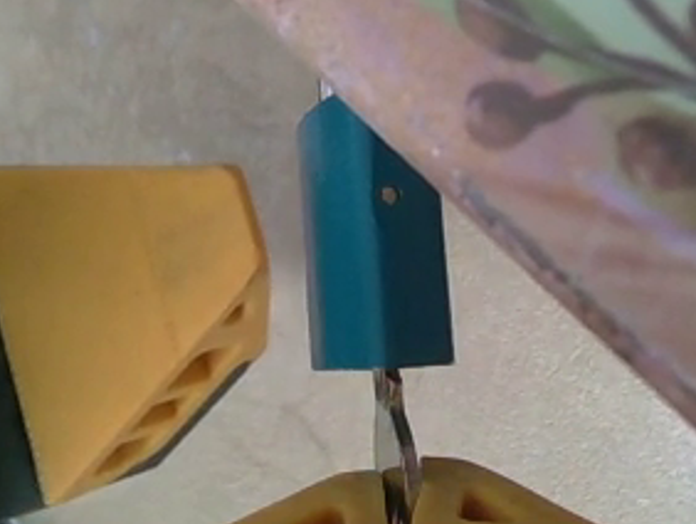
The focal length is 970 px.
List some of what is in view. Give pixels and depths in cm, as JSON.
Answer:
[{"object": "key", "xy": [396, 431], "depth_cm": 9.1}]

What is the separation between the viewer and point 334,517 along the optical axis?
0.085 m

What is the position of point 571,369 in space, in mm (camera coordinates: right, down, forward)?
(35, 17, 153)

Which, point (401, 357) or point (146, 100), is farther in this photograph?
point (146, 100)

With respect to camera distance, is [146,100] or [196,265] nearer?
[196,265]

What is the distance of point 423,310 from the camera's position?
84mm

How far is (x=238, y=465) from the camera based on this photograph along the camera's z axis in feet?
0.822

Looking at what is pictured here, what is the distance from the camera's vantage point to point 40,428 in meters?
0.162

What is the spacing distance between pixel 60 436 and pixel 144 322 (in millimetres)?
27

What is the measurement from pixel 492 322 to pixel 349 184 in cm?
8.8

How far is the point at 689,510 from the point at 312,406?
0.097 m

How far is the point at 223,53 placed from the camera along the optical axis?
0.743 ft

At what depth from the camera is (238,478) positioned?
251mm

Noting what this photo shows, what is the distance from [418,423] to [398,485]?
10.0cm

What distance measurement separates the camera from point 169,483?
286mm

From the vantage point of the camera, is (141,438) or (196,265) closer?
(196,265)

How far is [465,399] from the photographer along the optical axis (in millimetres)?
175

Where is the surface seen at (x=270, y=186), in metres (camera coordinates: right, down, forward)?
(-0.017, -0.017, 0.217)
